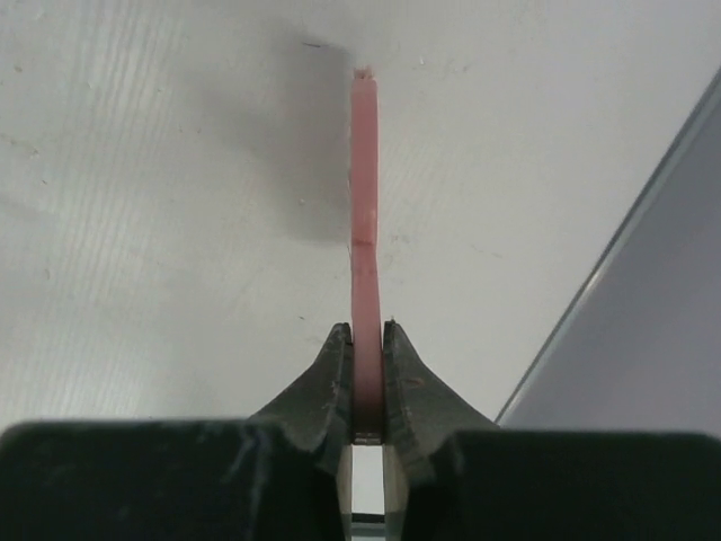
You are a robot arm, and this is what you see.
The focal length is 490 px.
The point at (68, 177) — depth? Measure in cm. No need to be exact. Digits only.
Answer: 26
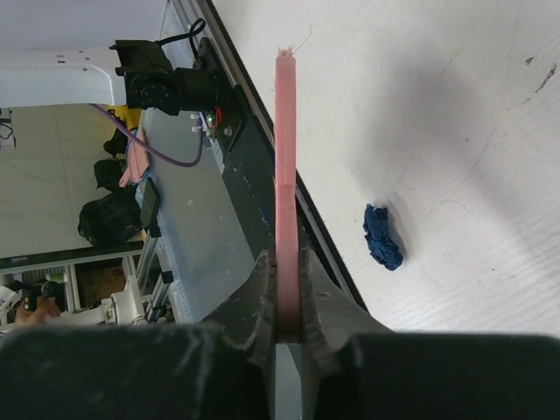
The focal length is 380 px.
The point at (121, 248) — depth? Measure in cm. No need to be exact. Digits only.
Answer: 278
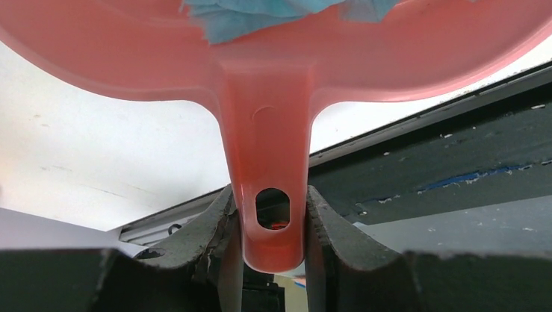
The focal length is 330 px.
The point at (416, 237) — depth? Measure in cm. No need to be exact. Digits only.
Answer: 39
